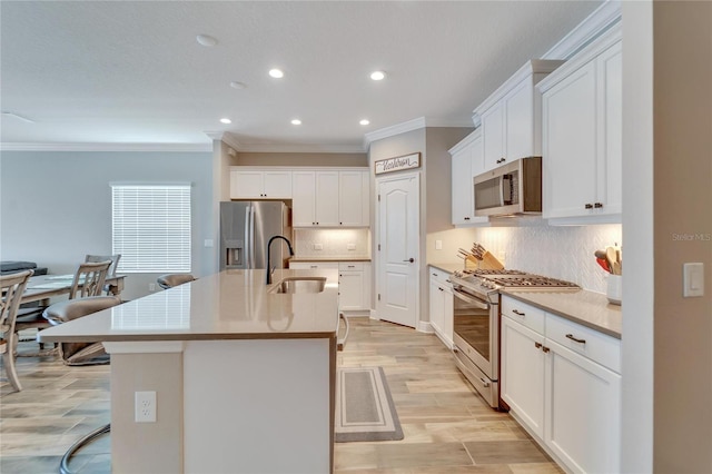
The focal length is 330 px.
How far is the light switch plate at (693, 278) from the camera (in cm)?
108.4
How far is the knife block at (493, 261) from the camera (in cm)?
340.8
